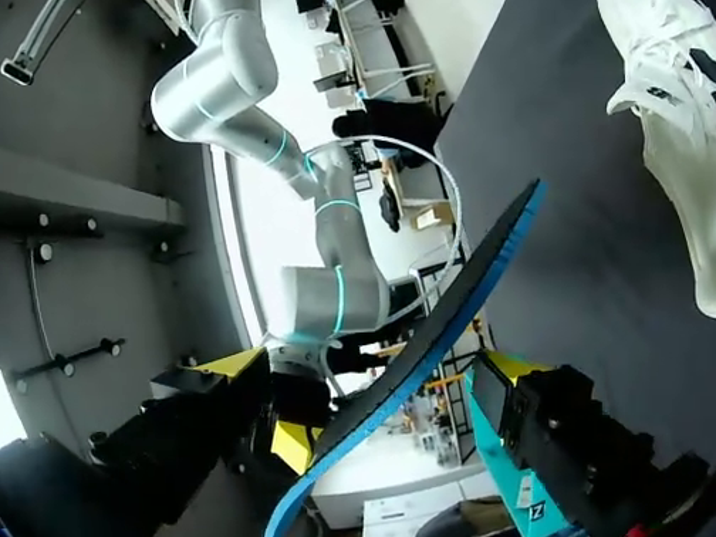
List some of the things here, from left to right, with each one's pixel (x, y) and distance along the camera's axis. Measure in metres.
1. computer monitor: [338, 78], 2.900 m
2. white desk: [388, 169], 2.699 m
3. cardboard box: [439, 213], 2.645 m

